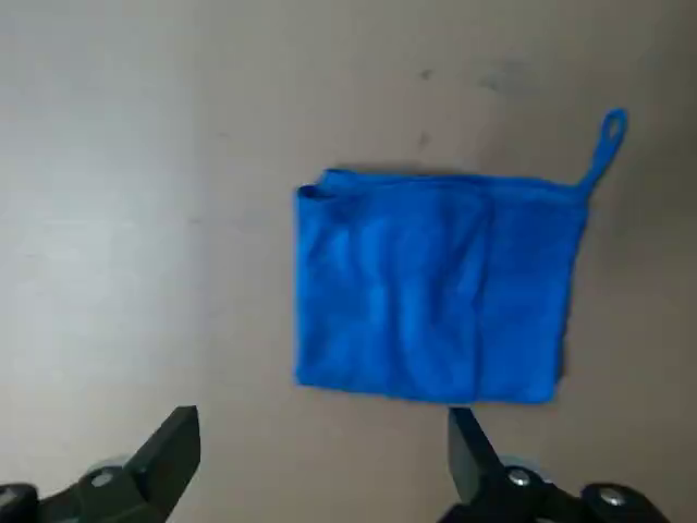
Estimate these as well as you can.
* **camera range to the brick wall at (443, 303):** Brick wall not visible
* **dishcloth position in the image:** (435, 289)
